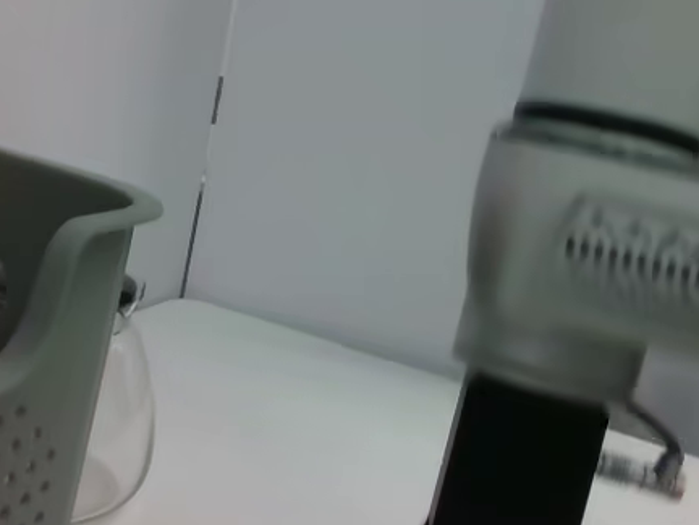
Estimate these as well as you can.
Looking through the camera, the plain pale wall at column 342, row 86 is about 35 in away.
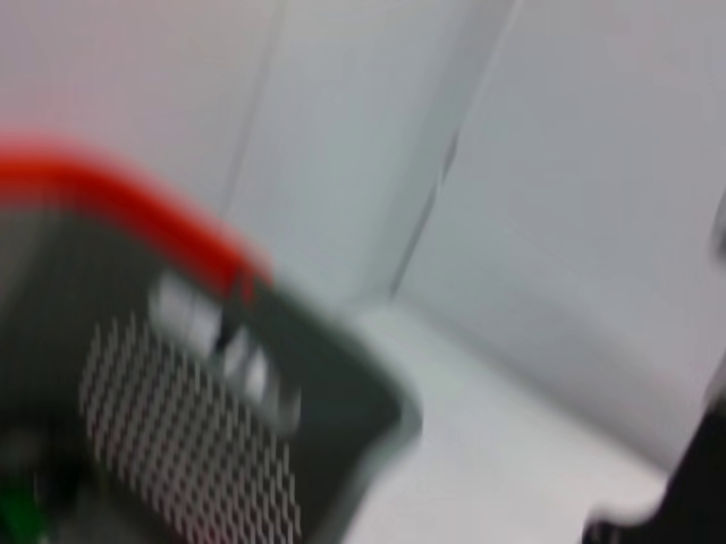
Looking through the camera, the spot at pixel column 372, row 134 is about 26 in away.
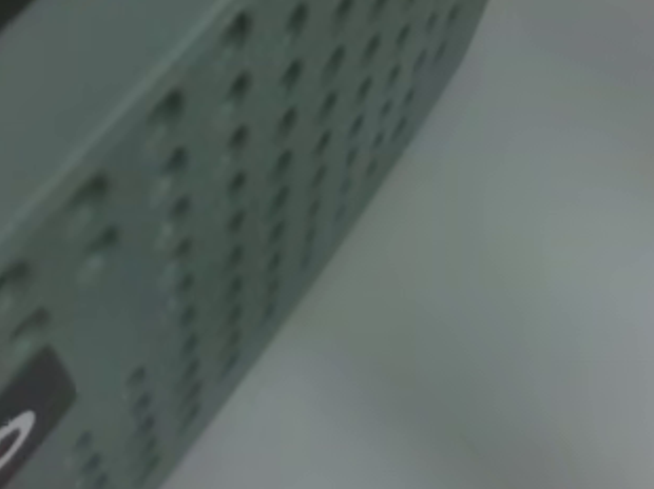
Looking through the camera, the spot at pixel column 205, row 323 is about 7 in away.
